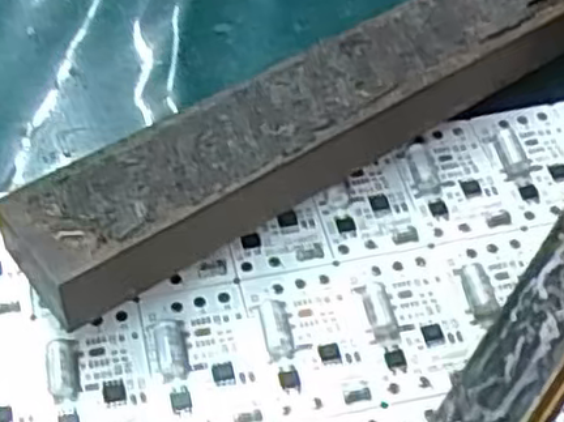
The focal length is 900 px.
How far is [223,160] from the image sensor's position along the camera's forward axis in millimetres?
214

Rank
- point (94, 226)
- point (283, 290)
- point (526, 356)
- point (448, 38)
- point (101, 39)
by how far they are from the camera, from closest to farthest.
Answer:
point (526, 356) < point (94, 226) < point (283, 290) < point (448, 38) < point (101, 39)

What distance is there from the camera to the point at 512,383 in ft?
0.505

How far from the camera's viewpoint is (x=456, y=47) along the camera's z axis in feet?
0.809

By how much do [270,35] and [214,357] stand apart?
11.3 centimetres

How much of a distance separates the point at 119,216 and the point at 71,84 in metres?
0.079

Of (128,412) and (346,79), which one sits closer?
(128,412)

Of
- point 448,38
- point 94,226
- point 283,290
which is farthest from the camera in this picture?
point 448,38

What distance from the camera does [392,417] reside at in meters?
0.205

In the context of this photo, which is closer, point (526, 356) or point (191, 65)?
point (526, 356)

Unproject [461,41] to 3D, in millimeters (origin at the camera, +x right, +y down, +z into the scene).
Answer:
(49, -46, 248)

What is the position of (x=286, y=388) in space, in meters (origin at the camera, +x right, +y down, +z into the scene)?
(0.001, 0.041, 0.208)

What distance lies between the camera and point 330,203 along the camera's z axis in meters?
0.240

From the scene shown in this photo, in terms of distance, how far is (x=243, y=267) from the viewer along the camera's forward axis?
228 mm

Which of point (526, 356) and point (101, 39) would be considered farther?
point (101, 39)

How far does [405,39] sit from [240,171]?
0.224 feet

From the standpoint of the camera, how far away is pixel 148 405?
8.02 inches

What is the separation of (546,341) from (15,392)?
11.8 centimetres

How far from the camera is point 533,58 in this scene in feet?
0.874

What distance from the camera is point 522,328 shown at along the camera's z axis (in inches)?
6.04

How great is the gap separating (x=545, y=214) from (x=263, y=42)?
9.9cm

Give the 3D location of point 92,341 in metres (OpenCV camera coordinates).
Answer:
(-0.045, 0.031, 0.213)

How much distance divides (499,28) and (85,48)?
12.2 centimetres
